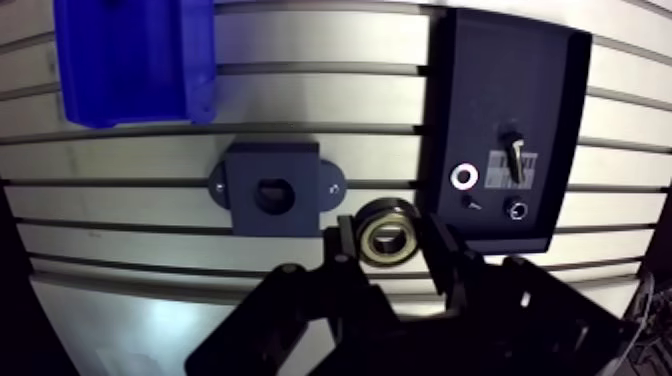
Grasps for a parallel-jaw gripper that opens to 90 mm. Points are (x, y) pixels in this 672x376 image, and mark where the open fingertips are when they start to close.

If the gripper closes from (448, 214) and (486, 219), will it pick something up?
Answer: No

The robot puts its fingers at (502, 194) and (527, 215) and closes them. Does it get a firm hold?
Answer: Yes

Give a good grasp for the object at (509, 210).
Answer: [[491, 207], [535, 205]]

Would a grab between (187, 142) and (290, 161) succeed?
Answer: No

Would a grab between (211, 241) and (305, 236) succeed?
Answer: No

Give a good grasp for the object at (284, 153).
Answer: [[224, 185], [328, 186]]

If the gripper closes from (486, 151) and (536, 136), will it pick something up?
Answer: Yes

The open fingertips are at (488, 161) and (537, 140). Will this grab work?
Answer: Yes

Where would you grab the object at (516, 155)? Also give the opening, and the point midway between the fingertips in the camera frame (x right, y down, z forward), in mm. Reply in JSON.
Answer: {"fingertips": [[496, 161], [531, 145]], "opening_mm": 37, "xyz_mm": [168, -34, 303]}

